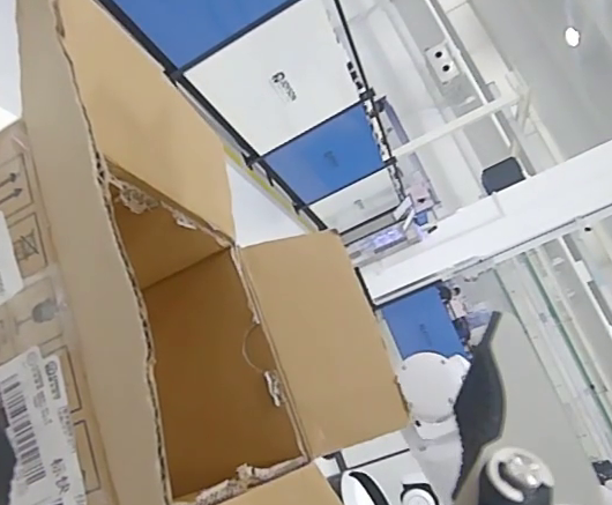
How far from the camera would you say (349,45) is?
3.651m

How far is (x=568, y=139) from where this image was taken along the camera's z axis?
236.99 inches

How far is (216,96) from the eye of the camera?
3633mm

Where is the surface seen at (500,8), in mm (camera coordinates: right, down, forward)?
(2013, -2550, 6264)

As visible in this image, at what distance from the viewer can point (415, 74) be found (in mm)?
6039

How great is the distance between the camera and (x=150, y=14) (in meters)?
2.879

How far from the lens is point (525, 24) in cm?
624.8

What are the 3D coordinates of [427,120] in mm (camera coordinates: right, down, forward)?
(1239, -1353, 6066)

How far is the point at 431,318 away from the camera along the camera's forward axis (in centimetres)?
612.8

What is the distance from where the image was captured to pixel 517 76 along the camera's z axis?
6.088 m

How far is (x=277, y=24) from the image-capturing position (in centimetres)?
326.5

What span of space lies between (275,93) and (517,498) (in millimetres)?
3910

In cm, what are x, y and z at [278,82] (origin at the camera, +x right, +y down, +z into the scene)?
(-18.3, -112.2, 375.2)
